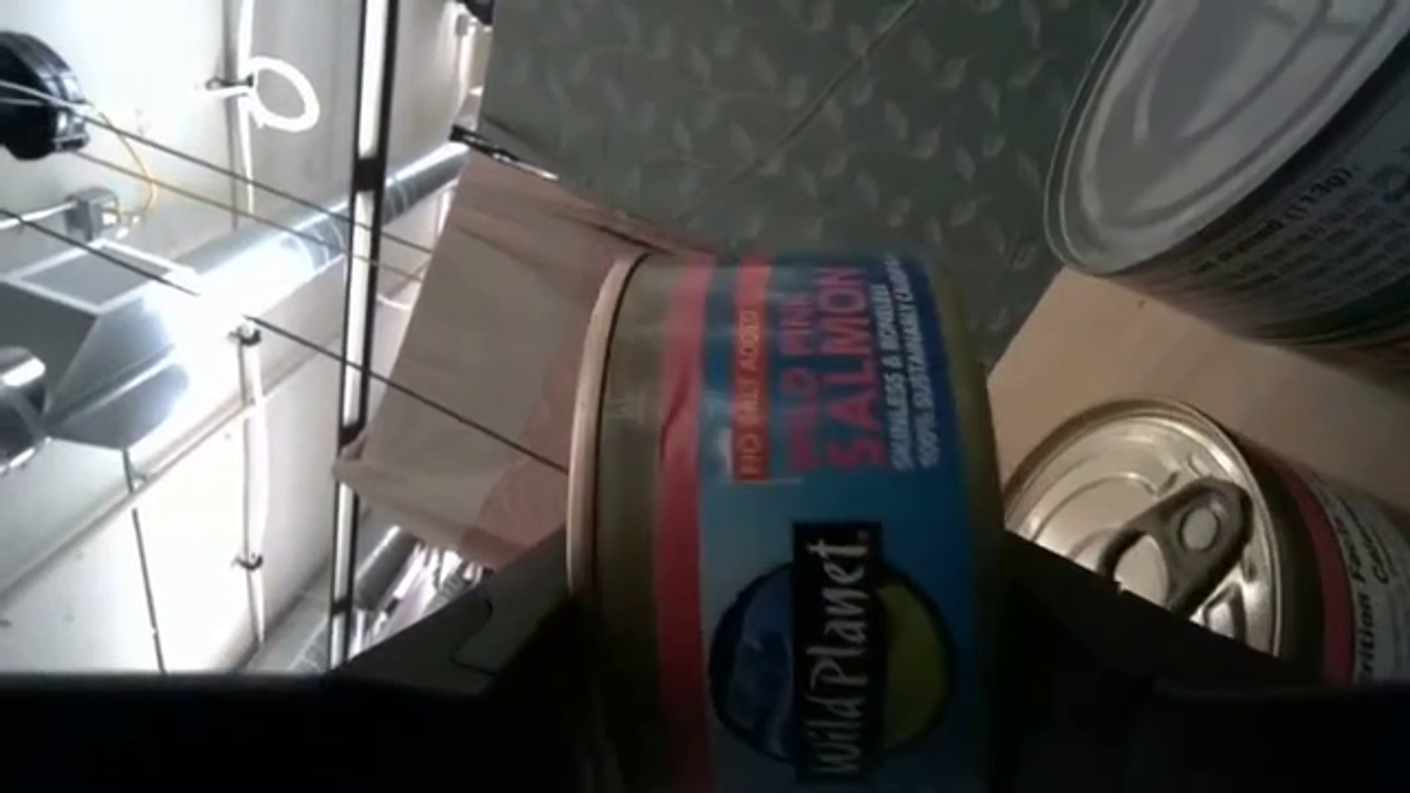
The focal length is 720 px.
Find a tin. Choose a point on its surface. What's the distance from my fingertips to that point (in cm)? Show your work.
Where the fingertips would meet: pixel (781, 521), depth ≈ 10.9 cm
Tin: pixel (785, 509), depth ≈ 7.4 cm
Forward = object depth - fingertip depth = 7.4 - 10.9 = -3.5 cm
Right of the fingertips ≈ -0.3 cm
Down from the fingertips ≈ -0.7 cm
Straight-line distance = √(forward² + right² + down²) = √((-3.5)² + (-0.3)² + (-0.7)²) = 3.6 cm
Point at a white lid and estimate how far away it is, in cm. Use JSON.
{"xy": [1230, 75], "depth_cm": 11.0}
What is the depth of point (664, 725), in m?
0.078
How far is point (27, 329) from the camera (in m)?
1.852
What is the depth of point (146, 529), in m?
2.899
